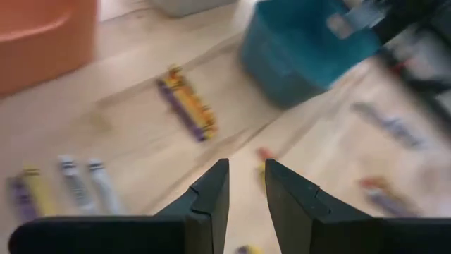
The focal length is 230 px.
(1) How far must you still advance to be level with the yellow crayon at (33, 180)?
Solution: Along where the gripper points, the separation between its tips and the yellow crayon at (33, 180) is 6.2 cm.
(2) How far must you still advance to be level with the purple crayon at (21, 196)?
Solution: Along where the gripper points, the separation between its tips and the purple crayon at (21, 196) is 5.1 cm.
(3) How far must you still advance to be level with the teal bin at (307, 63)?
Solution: Along where the gripper points, the separation between its tips and the teal bin is 31.9 cm.
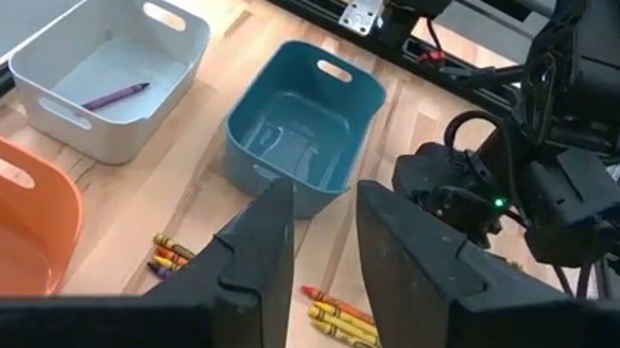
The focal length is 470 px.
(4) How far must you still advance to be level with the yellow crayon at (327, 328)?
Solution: Along where the gripper points, the separation between its tips and the yellow crayon at (327, 328) is 24.9 cm.
